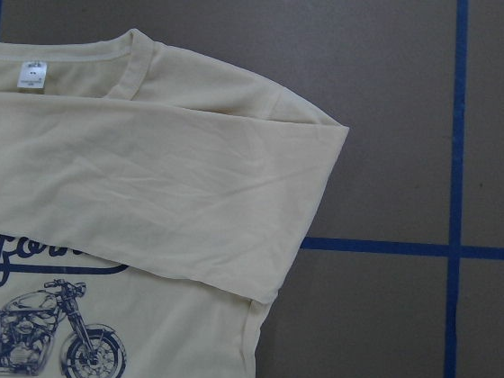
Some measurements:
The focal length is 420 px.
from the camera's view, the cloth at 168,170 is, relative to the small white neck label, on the right.
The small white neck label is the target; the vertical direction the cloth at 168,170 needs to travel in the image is up.
